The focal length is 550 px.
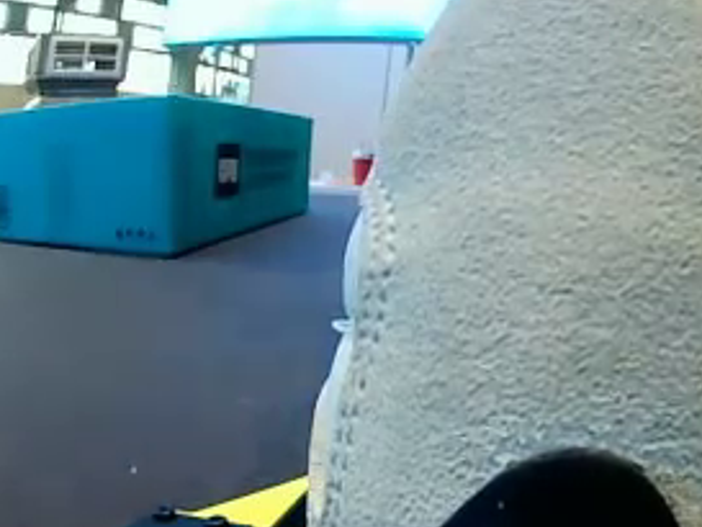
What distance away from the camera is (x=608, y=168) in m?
0.064

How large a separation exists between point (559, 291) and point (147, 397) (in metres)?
0.196

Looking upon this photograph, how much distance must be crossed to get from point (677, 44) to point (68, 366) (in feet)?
0.886

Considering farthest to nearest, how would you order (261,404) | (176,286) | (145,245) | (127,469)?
(145,245), (176,286), (261,404), (127,469)

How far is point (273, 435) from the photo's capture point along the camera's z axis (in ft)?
0.626

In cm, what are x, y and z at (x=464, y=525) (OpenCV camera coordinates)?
(1.2, 3.2, 6.1)

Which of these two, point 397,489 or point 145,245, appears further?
point 145,245

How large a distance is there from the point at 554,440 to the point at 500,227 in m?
0.028

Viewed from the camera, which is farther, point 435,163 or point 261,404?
point 261,404

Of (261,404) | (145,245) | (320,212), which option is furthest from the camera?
(320,212)

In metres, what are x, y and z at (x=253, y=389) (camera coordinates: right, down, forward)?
(-0.044, 0.052, 0.228)

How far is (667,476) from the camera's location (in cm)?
5.5

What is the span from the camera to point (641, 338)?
0.059 m

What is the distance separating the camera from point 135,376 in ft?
0.770

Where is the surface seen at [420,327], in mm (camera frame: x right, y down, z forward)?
(9, 9, 72)

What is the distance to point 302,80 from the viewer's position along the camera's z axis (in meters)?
2.664

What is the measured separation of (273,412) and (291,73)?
268.6 cm

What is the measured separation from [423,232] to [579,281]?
0.023 metres

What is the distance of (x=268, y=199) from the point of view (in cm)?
66.5

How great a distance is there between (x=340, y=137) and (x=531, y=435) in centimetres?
267.6

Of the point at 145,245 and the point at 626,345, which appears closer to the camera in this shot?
the point at 626,345

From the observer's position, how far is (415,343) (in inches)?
2.86

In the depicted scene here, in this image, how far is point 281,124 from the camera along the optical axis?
67.4 centimetres
